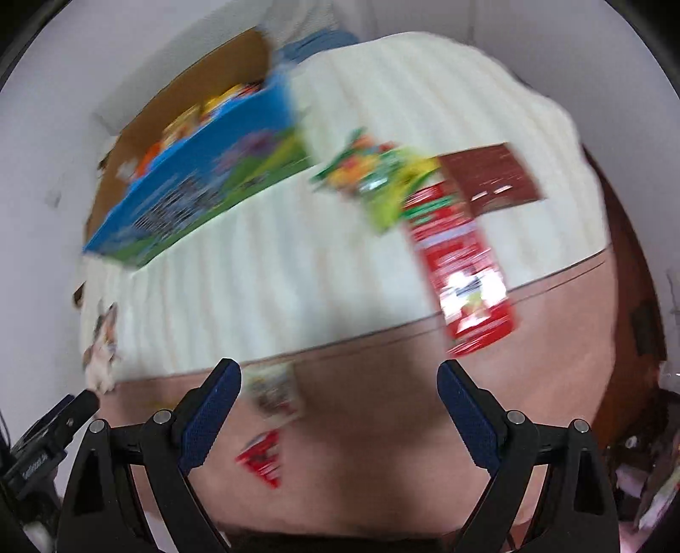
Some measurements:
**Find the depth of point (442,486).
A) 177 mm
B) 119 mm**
A

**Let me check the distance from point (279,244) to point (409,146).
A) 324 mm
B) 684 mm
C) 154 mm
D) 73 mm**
C

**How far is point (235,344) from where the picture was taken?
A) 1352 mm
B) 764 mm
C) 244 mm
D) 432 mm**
C

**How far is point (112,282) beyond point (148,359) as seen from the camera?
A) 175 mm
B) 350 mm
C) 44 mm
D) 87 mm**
C

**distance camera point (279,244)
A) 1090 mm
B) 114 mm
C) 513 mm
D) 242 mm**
D

